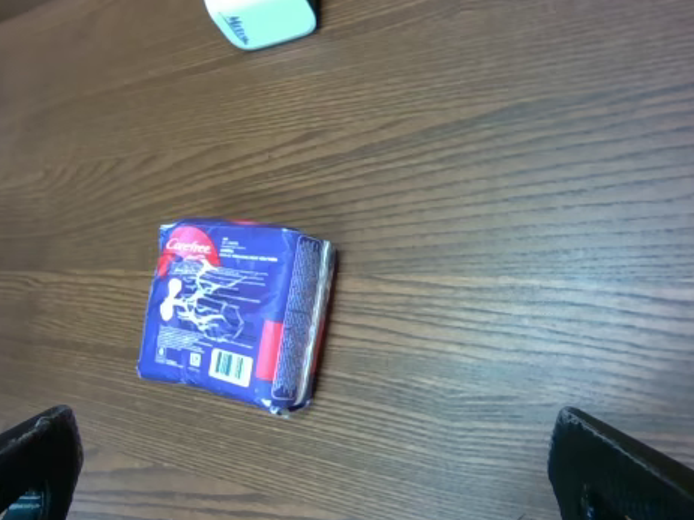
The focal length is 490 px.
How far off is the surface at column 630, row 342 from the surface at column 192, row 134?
Straight line: 39.3 cm.
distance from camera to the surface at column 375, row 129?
Close to 37.8 cm.
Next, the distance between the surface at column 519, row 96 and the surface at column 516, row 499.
It's about 25.5 cm.
